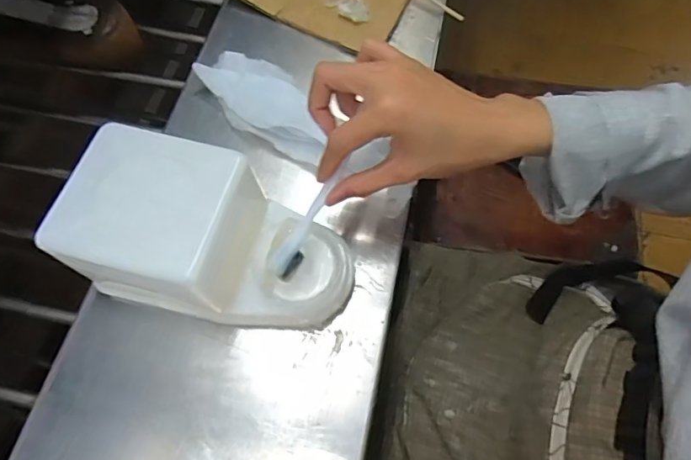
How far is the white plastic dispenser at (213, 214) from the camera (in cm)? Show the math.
Edge pixels: (50, 208), (355, 280)
Actual size ~ 22.5 cm
Size in pixels = sqrt((355 - 50)**2 + (280 - 208)**2) = 313 px
Focal length ~ 500 px
Depth = focal length * actual size / size in pixels = 500 * 22.5 / 313 = 35.9 cm
